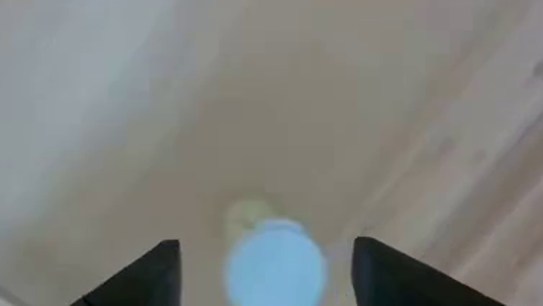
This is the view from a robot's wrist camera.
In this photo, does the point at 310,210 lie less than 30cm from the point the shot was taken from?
Yes.

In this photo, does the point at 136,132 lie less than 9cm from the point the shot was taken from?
No.

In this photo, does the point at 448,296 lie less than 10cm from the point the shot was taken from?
Yes.

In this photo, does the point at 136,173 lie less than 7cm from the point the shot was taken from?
No.

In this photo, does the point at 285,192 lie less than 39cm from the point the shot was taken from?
Yes.

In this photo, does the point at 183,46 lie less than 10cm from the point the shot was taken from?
No.

